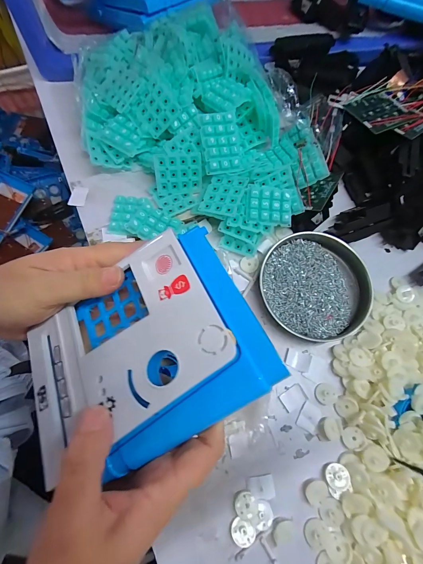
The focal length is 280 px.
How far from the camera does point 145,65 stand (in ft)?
1.212

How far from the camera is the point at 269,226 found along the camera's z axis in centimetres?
35.7

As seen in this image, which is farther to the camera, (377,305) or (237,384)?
(377,305)

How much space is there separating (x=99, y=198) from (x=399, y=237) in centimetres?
41.0

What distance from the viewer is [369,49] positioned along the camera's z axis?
49.0 cm

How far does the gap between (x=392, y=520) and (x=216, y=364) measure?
26.0 centimetres

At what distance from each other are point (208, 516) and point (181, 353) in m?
0.212

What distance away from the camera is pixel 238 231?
0.360m

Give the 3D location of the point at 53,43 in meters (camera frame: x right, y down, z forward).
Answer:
(-0.246, -0.371, 0.434)

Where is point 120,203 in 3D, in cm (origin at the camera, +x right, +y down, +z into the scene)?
(-11.9, -10.2, 36.4)

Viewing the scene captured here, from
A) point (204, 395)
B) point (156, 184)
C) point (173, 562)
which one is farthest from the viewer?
point (156, 184)

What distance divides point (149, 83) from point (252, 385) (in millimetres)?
384

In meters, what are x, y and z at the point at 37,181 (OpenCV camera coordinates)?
(-0.459, -0.265, 0.737)

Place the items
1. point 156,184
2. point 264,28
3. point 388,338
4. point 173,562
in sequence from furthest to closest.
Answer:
1. point 264,28
2. point 156,184
3. point 388,338
4. point 173,562

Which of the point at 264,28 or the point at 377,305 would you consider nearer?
the point at 377,305

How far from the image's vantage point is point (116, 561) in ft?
0.450

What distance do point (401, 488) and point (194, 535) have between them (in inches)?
8.17

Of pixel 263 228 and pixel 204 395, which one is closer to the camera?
pixel 204 395

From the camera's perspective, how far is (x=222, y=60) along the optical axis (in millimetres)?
395

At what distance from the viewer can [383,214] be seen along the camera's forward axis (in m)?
0.372

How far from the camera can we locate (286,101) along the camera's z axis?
394 mm

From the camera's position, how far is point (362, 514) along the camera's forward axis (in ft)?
0.881

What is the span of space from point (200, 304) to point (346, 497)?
264 mm
